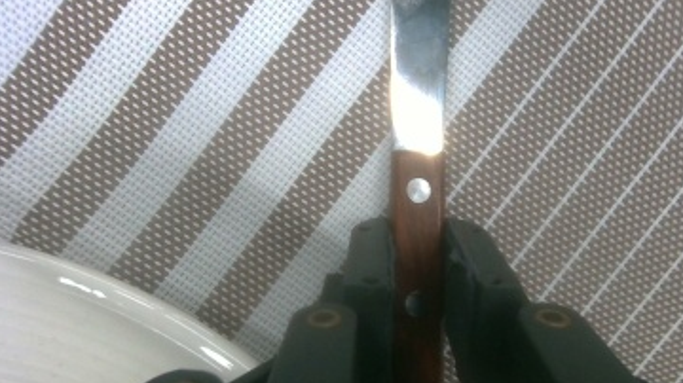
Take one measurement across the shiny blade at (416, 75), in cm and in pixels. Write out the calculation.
Real span ≈ 1.2 cm
Edge pixels: (391, 75), (444, 75)
Span in pixels = 444 - 391 = 53 px
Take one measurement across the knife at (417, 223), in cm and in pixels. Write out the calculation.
Real span ≈ 1.1 cm
Edge pixels: (391, 223), (440, 224)
Span in pixels = sqrt((440 - 391)^2 + (224 - 223)^2) = 49 px
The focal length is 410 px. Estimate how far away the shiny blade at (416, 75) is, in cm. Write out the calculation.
Distance from the camera = focal length * real span / span in pixels = 410 * 1.2 / 53 = 9.3 cm
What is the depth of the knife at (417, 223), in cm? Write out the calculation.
Distance from the camera = focal length * real span / span in pixels = 410 * 1.1 / 49 = 9.2 cm
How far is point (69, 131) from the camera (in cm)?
11.2
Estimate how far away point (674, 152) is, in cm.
13.3
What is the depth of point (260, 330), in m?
0.13
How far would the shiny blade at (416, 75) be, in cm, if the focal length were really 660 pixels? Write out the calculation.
Distance from the camera = focal length * real span / span in pixels = 660 * 1.2 / 53 = 14.9 cm
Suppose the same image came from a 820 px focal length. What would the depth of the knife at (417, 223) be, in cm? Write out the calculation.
Distance from the camera = focal length * real span / span in pixels = 820 * 1.1 / 49 = 18.4 cm
